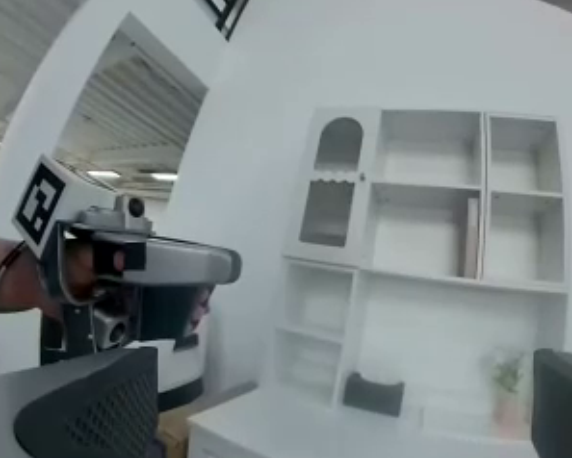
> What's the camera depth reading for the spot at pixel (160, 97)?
approx. 248 cm
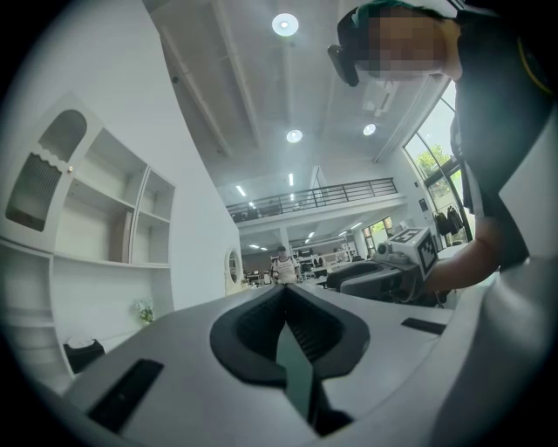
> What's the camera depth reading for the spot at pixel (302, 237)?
approx. 631 cm
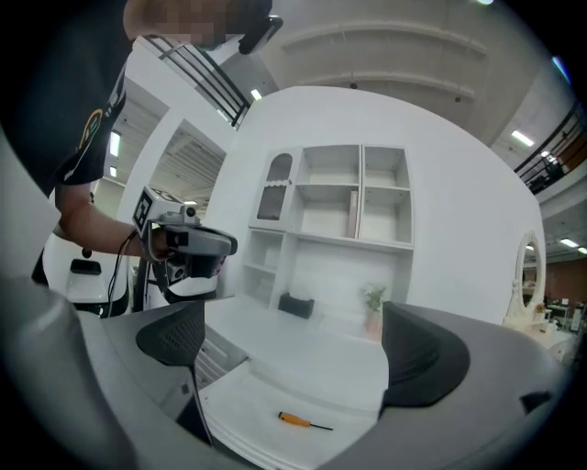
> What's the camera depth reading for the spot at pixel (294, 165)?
approx. 92 cm
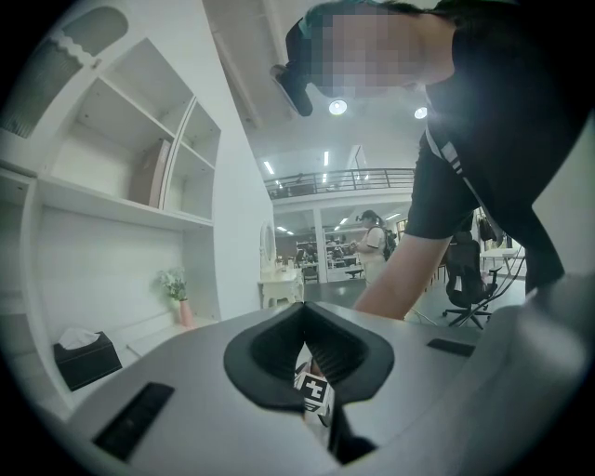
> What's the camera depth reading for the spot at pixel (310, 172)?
approx. 606 cm
